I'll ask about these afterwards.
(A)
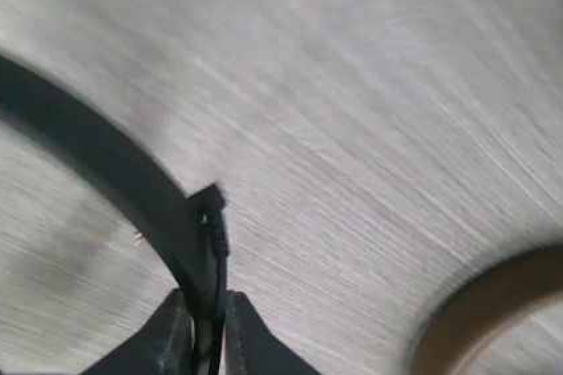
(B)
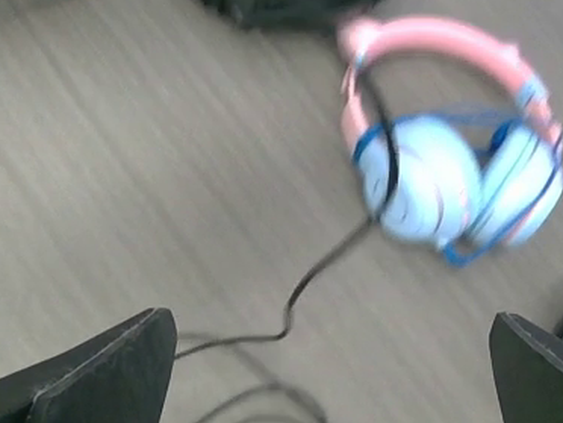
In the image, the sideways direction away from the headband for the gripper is left.
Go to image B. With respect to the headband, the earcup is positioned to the right in the frame.
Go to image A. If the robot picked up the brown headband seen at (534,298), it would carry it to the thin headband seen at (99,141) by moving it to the left in the frame.
